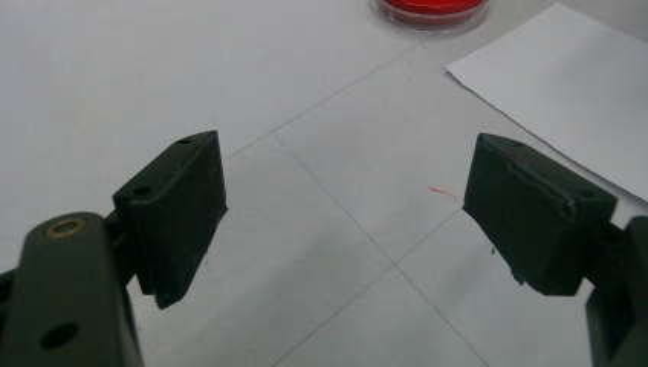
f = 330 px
Comparing pixel (x=278, y=335) with pixel (x=271, y=32), the object at greater depth is pixel (x=271, y=32).
The distance between the lens and pixel (x=515, y=194) is 67 mm.
The distance from pixel (x=311, y=328) to pixel (x=119, y=57) is 210 mm.
Of the two, pixel (x=119, y=57) and pixel (x=311, y=328), the farther is pixel (x=119, y=57).
The distance between the lens and pixel (x=540, y=172) is 63 mm.
